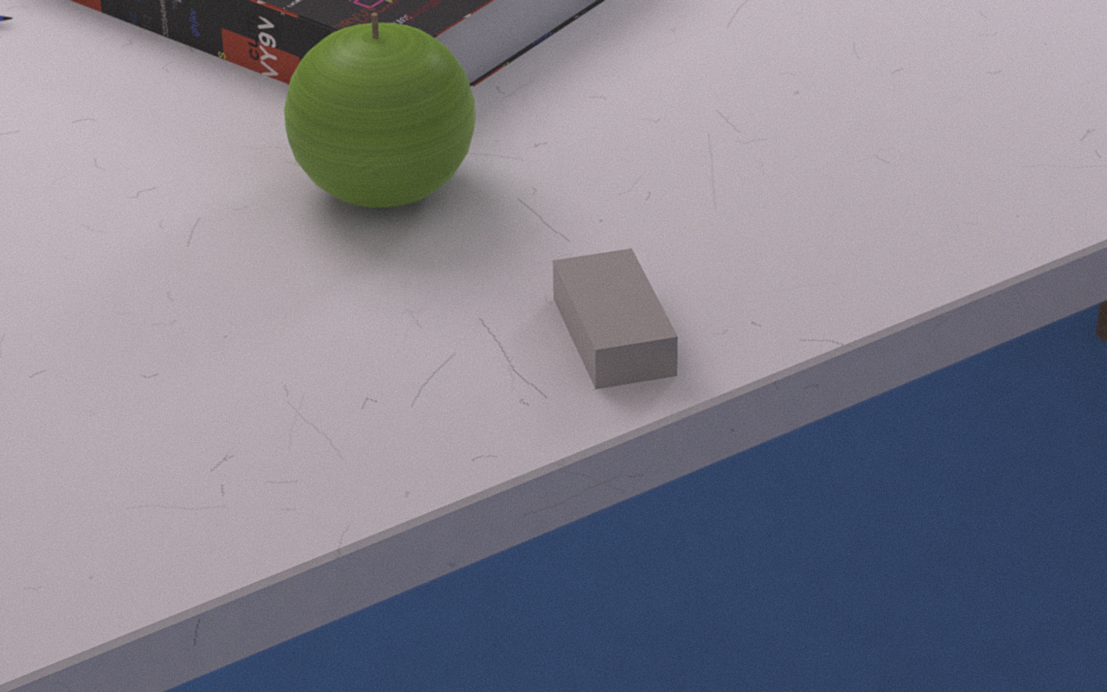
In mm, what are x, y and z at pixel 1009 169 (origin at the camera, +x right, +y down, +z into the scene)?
(184, -71, 1124)

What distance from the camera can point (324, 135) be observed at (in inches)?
42.02

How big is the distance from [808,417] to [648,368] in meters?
0.068

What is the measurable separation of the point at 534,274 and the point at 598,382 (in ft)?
0.258

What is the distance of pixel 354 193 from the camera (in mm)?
1080

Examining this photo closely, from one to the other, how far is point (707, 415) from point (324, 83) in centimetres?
20.3

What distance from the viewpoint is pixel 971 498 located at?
8.064ft

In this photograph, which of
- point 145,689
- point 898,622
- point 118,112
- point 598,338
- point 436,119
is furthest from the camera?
point 898,622

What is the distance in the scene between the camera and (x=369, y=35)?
1079 millimetres

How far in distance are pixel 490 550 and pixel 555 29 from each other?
1.080 feet

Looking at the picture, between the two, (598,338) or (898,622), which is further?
(898,622)

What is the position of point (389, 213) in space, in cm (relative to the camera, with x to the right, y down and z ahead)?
(-6.5, -5.3, 110.3)

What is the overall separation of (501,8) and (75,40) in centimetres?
19.2

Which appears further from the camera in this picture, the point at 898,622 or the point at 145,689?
the point at 898,622

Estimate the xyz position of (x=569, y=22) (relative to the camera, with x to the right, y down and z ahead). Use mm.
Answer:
(7, -143, 1228)

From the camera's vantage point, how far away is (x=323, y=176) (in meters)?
1.080

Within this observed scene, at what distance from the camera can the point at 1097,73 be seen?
3.893 ft

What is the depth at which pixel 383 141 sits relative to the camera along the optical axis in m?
1.062

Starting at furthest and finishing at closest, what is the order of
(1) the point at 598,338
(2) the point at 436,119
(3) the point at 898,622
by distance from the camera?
(3) the point at 898,622 → (2) the point at 436,119 → (1) the point at 598,338

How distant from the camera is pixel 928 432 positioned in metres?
2.539

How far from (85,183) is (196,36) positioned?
116mm

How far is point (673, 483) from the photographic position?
2482 millimetres

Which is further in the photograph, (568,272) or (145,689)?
(568,272)
